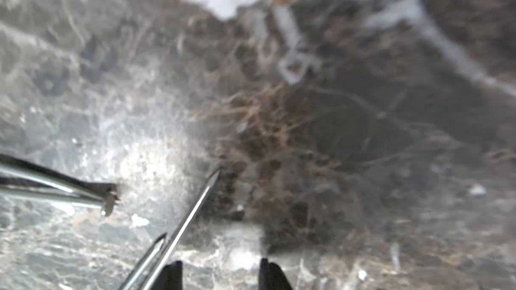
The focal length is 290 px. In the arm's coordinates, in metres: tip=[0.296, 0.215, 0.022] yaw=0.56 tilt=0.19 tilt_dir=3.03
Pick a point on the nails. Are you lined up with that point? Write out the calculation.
Nails: at (193, 206)
Going straight down, the gripper lands at: (223, 248)
Error right in the picture: about -0.011 m
Error up in the picture: about 0.016 m
Picture right, in the arm's axes = (cos(yaw), sin(yaw)) = (cos(0.56), sin(0.56)) = (0.847, 0.531)
Picture up, in the arm's axes = (-sin(yaw), cos(yaw)) = (-0.531, 0.847)
Move = error right * picture right + error up * picture up = -0.011 * (0.847, 0.531) + 0.016 * (-0.531, 0.847) = (-0.018, 0.008) m
New position = tip + move = (0.296, 0.215) + (-0.018, 0.008) = (0.278, 0.223) m
Length of the move = sqrt((-0.018)^2 + 0.008^2) = 0.01970 m
Lined up (within 0.02 m)? 0.01970 < 0.02, so yes
